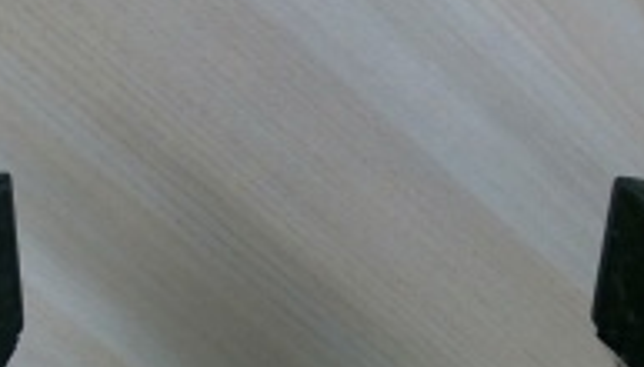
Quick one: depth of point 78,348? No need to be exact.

Around 0.16m.

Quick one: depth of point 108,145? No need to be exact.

Around 0.16m.

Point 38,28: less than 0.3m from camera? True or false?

True.

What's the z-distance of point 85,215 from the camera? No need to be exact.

Around 0.16m.

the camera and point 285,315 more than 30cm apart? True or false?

False.

